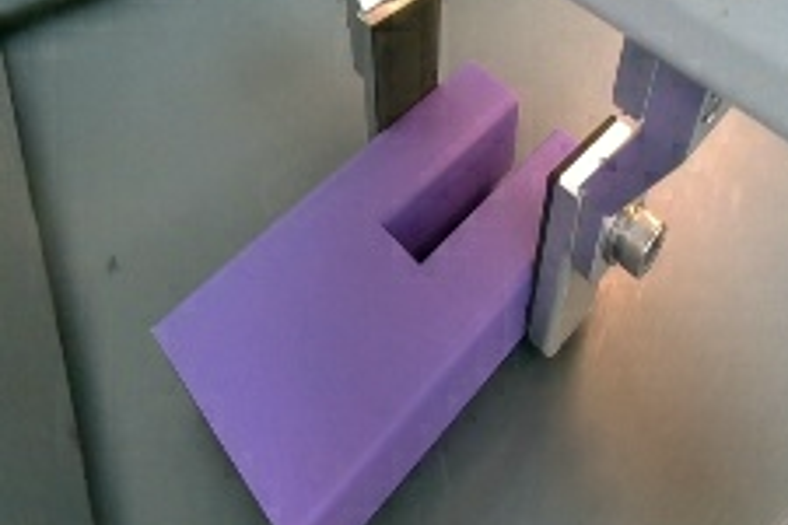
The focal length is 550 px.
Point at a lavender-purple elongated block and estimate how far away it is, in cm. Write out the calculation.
Position in the image: (337, 348)
Edge pixels: (231, 459), (553, 138)
Apparent size = sqrt((553 - 231)^2 + (459 - 138)^2) = 455 px
Physical size ≈ 10.0 cm
Depth = focal length * physical size / apparent size = 550 * 10.0 / 455 = 12.1 cm
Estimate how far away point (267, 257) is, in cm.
13.0
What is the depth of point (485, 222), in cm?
13.5
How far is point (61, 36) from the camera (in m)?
0.207
